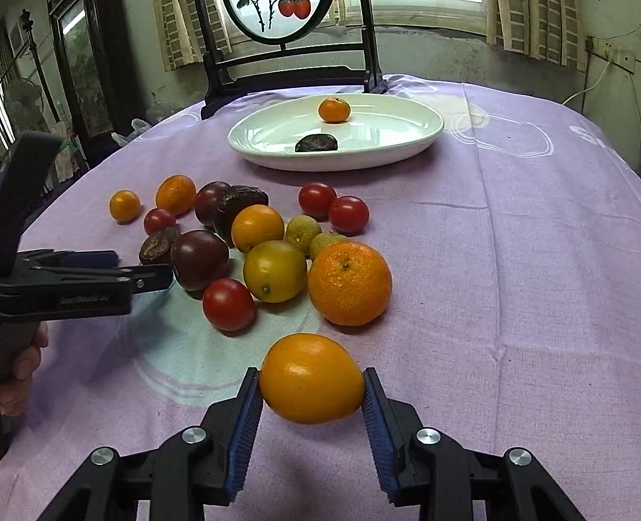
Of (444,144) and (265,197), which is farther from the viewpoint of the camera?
(444,144)

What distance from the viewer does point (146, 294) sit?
213 millimetres

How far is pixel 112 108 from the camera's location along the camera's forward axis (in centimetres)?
123.2

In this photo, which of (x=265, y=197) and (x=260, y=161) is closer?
(x=265, y=197)

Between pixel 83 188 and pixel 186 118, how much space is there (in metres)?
0.275

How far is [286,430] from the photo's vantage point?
13.1cm

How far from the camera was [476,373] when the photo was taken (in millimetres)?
139

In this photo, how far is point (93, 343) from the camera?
18.3cm

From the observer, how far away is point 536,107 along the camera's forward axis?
1.401ft

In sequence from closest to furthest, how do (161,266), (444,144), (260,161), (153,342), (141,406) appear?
(141,406)
(153,342)
(161,266)
(260,161)
(444,144)

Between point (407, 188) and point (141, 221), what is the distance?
271 millimetres

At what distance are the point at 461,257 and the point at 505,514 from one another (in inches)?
6.92

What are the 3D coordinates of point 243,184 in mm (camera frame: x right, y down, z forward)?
(-79, -81, 317)

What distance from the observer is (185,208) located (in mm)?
290

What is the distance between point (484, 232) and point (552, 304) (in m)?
0.078

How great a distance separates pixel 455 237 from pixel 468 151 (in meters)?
0.164

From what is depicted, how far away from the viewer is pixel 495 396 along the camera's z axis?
0.127 metres

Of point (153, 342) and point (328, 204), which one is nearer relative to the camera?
point (153, 342)

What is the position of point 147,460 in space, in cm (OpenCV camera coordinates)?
(-4.6, 5.1, 6.1)

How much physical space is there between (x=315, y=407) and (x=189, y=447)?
45 mm

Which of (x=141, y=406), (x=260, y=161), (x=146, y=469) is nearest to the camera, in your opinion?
(x=146, y=469)

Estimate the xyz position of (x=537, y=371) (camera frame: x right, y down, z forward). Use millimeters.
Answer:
(115, 54, 130)

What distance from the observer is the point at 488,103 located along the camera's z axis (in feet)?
1.430
